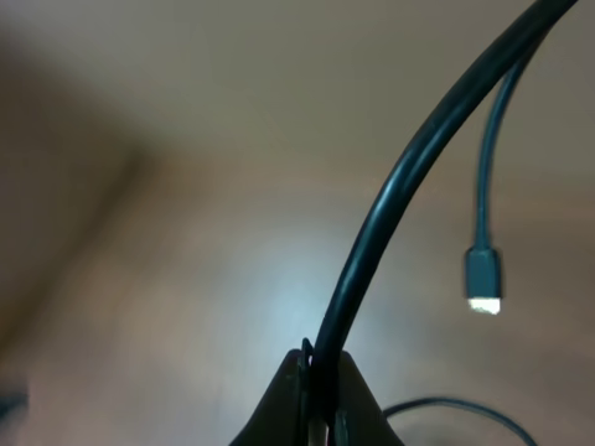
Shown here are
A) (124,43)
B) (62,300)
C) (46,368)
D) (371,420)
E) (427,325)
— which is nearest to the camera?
(371,420)

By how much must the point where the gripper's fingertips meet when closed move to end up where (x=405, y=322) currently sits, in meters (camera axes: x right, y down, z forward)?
(0.124, 0.083, 0.374)

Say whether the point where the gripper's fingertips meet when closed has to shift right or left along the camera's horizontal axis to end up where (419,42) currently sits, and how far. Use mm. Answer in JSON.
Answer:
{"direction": "right", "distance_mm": 110}

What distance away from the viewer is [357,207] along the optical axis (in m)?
0.582

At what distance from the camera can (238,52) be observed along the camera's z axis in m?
0.513

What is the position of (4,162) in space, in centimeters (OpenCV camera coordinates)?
(-55.2, -11.4, 78.6)

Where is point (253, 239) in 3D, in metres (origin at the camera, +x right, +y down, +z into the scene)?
(-0.069, 0.027, 0.651)

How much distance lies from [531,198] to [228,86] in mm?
438

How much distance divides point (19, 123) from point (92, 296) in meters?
0.361

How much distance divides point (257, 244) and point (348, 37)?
34.5 centimetres

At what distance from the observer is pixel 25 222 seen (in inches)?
32.74

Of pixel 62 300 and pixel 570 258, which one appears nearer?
pixel 570 258

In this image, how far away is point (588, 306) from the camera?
384 mm

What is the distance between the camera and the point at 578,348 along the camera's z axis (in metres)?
0.373

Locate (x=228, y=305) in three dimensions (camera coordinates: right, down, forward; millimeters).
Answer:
(-102, 124, 612)

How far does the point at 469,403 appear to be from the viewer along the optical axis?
39.8 centimetres

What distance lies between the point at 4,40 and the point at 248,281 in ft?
2.081

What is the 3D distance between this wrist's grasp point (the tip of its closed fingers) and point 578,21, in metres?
0.336

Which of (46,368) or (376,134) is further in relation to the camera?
(46,368)

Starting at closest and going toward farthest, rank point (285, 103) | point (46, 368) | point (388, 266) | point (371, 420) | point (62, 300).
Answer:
point (371, 420) < point (388, 266) < point (285, 103) < point (46, 368) < point (62, 300)

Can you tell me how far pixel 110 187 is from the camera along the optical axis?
947 millimetres

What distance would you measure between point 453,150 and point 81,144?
77.0cm

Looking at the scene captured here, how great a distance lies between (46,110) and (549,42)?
0.873 meters

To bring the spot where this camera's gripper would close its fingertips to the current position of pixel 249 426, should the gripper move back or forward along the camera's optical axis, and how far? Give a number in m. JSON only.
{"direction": "back", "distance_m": 0.034}

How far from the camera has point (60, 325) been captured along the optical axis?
789 millimetres

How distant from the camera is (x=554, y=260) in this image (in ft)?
1.376

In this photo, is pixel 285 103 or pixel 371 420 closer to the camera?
pixel 371 420
